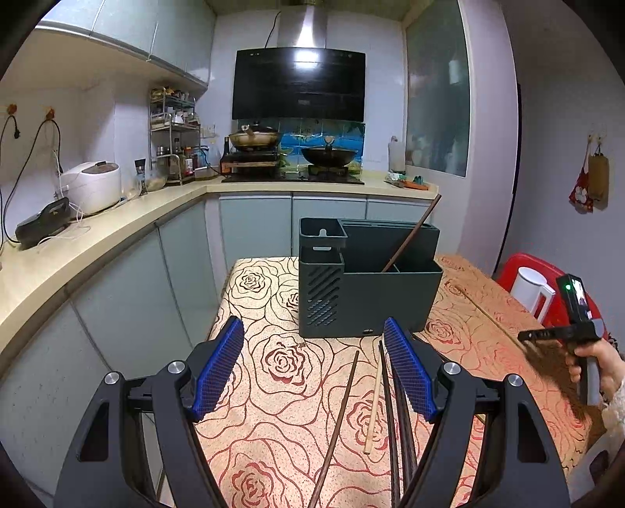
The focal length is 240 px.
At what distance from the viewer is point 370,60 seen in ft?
4.084

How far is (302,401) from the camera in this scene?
0.250 m

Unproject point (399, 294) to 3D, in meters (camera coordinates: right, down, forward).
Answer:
(0.123, 0.049, 0.323)

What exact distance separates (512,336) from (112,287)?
0.912m

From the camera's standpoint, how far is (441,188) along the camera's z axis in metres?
1.087

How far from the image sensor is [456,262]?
0.613m

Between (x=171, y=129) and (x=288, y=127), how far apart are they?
2.573 ft

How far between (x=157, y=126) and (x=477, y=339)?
159.2 centimetres

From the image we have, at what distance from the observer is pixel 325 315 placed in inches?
13.17

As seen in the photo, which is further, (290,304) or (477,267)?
(477,267)

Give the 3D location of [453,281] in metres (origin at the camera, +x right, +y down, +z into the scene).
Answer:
(0.347, 0.054, 0.515)

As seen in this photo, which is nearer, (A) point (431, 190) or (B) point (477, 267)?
(B) point (477, 267)

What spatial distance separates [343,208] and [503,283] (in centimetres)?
85.1

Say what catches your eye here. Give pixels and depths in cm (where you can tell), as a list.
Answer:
- rice cooker (92, 186)
- rose-patterned table (281, 391): 26.3 cm
- dark grey utensil holder (367, 281): 31.2 cm

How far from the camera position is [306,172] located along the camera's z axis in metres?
1.415

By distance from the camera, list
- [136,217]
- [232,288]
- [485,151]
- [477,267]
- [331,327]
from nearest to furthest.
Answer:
[331,327] < [232,288] < [136,217] < [485,151] < [477,267]

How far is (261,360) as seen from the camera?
0.307 metres

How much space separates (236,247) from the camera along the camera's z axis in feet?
4.033
